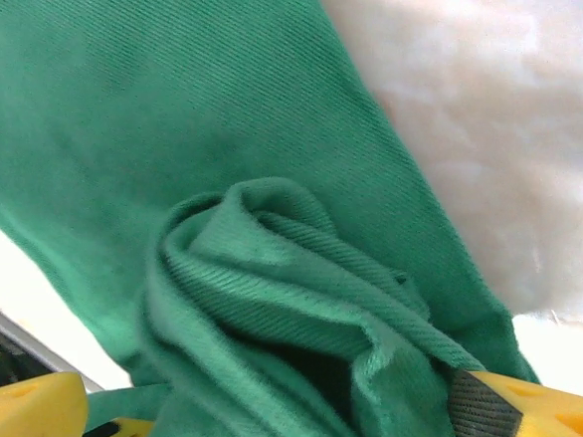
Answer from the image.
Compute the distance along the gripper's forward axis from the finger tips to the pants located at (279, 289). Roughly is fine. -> 0.02 m in the pointing direction.
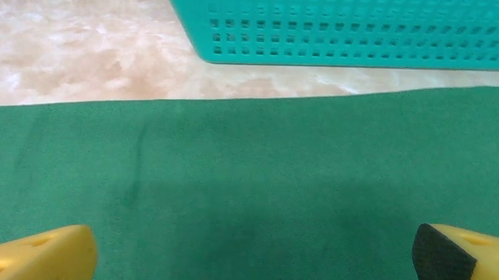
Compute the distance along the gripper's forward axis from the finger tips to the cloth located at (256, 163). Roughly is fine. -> 0.10 m in the pointing direction.
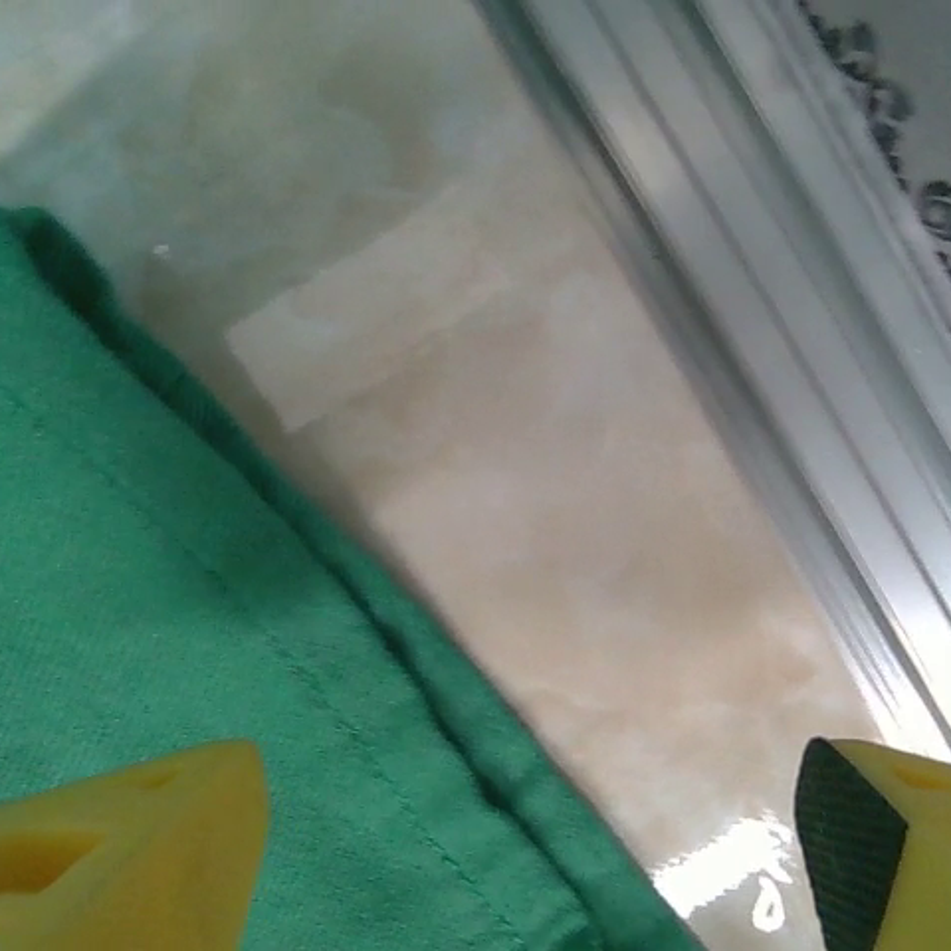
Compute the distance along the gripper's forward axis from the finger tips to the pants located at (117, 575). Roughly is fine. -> 0.03 m in the pointing direction.
